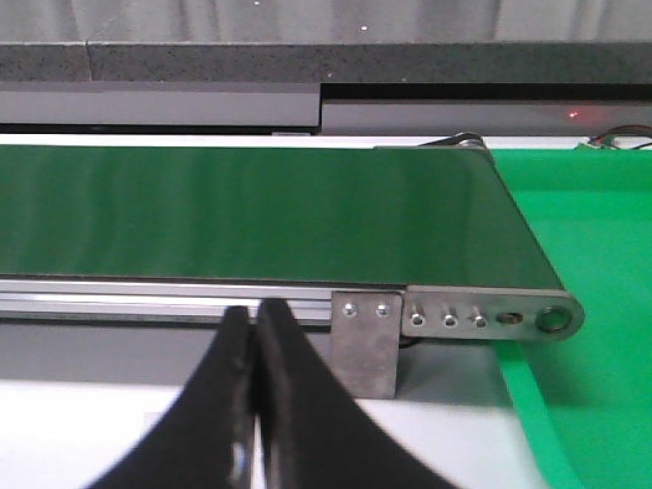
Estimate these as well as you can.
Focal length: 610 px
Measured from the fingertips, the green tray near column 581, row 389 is 0.263 metres away.
